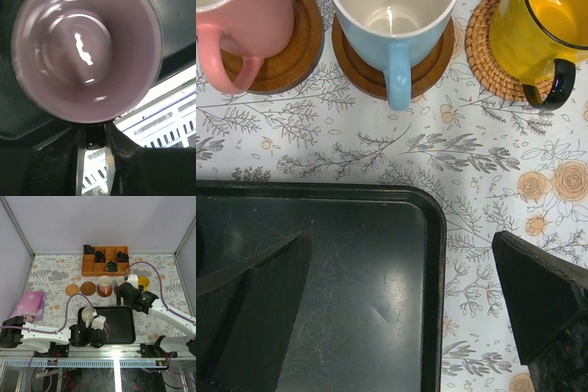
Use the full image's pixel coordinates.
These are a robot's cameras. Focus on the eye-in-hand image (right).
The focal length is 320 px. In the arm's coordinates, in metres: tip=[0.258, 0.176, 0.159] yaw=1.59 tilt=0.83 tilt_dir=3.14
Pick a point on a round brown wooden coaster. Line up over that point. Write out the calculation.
Round brown wooden coaster: at (295, 57)
Spot straight below the gripper: (399, 212)
Gap right in the image ~ -0.092 m
Gap up in the image ~ 0.138 m
Image right, in the arm's axes = (cos(yaw), sin(yaw)) = (cos(1.59), sin(1.59)) = (-0.019, 1.000)
Image up, in the arm's axes = (-sin(yaw), cos(yaw)) = (-1.000, -0.019)
Move = gap right * image right + gap up * image up = -0.092 * (-0.019, 1.000) + 0.138 * (-1.000, -0.019) = (-0.136, -0.095) m
New position = tip + move = (0.258, 0.176) + (-0.136, -0.095) = (0.122, 0.081) m
Length of the move = sqrt((-0.136)**2 + (-0.095)**2) = 0.166 m
Lined up before moving (within 0.02 m)? 0.166 >= 0.02, so no
